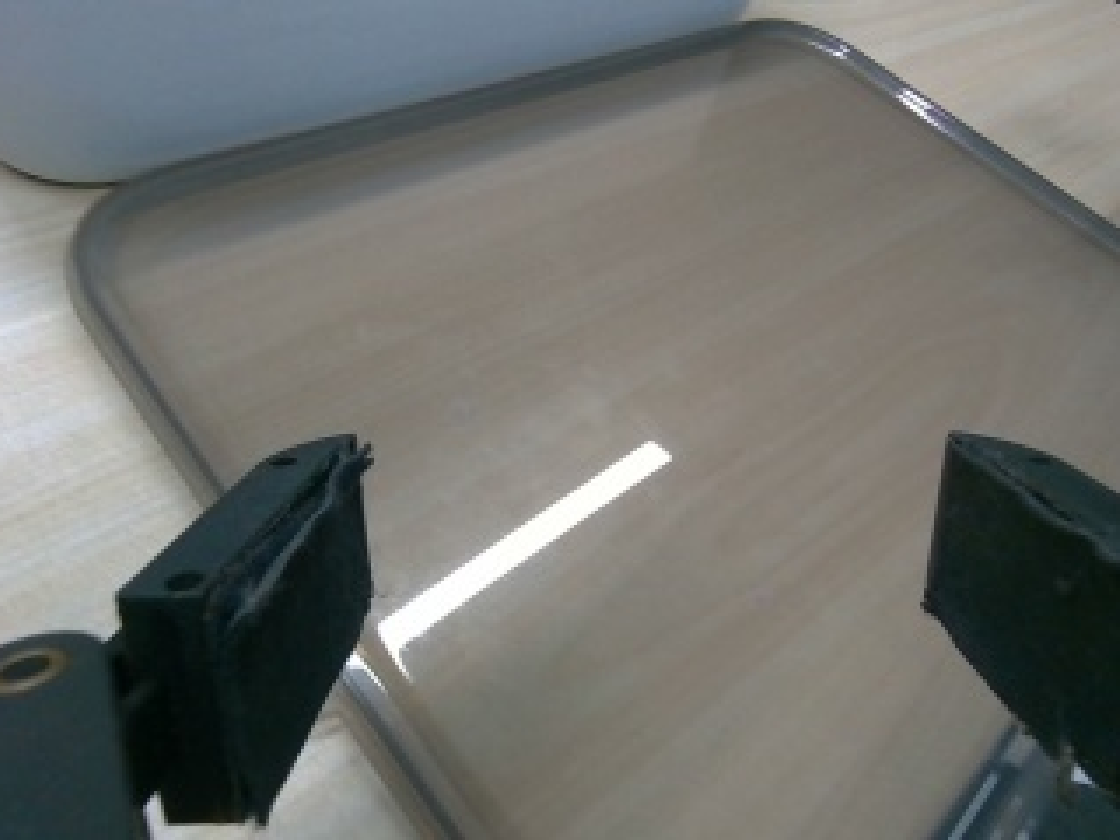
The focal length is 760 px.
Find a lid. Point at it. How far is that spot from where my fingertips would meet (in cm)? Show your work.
Where the fingertips would meet: pixel (656, 471), depth ≈ 11.4 cm
Lid: pixel (656, 281), depth ≈ 22.6 cm
Forward = object depth − fingertip depth = 22.6 − 11.4 = 11.2 cm
Right of the fingertips ≈ 0.9 cm
Down from the fingertips ≈ -4.9 cm
Total distance = √(forward² + right² + down²) = √(11.2² + 0.9² + (-4.9)²) = 12.3 cm
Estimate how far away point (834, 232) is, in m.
0.27
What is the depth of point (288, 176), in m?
0.21
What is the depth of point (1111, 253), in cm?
30.6
